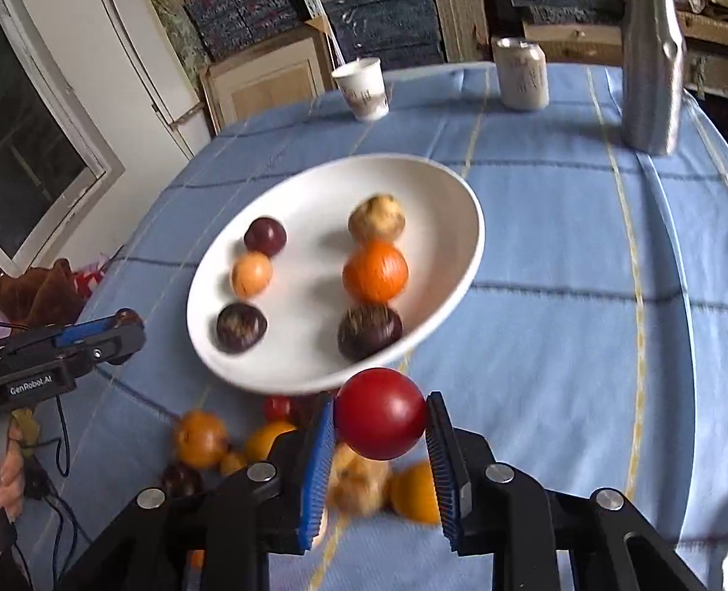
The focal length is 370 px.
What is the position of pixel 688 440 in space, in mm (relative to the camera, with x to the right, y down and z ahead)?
(180, 80, 136)

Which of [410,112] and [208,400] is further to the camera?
[410,112]

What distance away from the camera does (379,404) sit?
0.358ft

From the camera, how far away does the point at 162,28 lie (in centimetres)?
112.2

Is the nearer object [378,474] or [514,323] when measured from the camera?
[378,474]

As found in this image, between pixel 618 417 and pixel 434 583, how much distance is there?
141mm

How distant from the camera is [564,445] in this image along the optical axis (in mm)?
175

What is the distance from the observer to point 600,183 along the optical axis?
288mm

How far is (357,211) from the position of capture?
0.29 meters

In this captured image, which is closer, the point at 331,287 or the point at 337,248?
the point at 331,287

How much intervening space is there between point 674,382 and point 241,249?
385mm

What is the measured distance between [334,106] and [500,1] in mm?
982

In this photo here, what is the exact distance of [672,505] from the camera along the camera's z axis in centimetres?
12.1

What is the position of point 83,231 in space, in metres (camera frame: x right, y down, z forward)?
(-1.036, -0.243, 1.067)

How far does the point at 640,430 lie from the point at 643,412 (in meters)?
0.01

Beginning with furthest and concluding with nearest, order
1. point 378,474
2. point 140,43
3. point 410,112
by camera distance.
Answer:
point 140,43 → point 410,112 → point 378,474

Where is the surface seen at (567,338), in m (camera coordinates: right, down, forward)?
(0.132, 0.027, 0.215)

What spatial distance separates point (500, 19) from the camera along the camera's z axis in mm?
1013

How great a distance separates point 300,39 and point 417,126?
1.05m

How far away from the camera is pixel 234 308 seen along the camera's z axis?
0.929ft

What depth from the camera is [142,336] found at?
8.42 inches

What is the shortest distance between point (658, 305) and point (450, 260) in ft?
0.52

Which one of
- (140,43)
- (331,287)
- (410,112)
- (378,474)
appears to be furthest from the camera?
(140,43)
